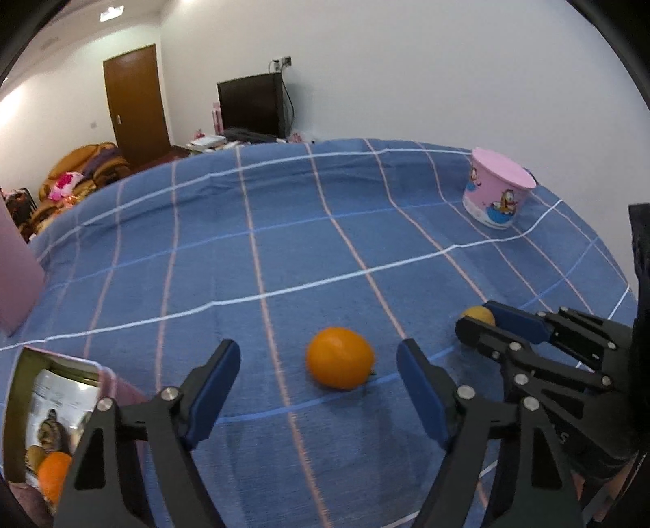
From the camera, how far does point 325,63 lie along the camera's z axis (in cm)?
95.1

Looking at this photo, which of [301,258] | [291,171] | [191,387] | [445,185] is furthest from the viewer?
[445,185]

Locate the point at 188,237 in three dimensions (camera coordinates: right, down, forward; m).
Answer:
(-0.143, -0.045, 0.245)

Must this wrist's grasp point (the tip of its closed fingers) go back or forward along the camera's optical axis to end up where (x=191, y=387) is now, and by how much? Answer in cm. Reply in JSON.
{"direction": "back", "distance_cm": 5.5}

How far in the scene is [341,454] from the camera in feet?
0.369

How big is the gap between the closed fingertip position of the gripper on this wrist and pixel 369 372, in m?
0.036

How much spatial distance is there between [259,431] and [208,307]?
0.105 metres

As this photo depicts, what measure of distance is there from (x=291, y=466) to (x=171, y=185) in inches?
12.27

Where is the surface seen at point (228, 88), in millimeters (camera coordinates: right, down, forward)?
(-656, -1381, 1335)

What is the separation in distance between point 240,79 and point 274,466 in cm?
188.5

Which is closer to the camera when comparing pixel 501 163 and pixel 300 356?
pixel 300 356

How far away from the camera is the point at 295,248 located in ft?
0.764

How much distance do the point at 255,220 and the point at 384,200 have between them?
162mm

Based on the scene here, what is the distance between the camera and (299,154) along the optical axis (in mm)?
281

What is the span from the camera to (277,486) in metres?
0.097

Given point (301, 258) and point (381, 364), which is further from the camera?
point (301, 258)

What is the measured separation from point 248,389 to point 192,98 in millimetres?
3253

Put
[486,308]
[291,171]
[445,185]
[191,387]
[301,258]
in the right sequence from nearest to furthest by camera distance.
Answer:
[191,387] < [486,308] < [301,258] < [291,171] < [445,185]

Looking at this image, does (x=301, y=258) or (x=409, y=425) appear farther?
(x=301, y=258)

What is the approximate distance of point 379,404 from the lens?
133 millimetres

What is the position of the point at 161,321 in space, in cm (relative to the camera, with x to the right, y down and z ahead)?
(-12.8, 3.5, 17.2)

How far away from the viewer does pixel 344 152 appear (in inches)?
11.44

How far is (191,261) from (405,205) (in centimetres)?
25.8

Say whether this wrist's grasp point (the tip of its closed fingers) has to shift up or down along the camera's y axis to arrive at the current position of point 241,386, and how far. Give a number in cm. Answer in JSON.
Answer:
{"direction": "down", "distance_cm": 3.4}

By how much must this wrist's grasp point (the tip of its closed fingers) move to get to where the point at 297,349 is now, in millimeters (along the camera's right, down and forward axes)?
(-13, 13, 31)

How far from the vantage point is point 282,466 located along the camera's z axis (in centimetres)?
10.7

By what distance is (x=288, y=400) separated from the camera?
0.136 meters
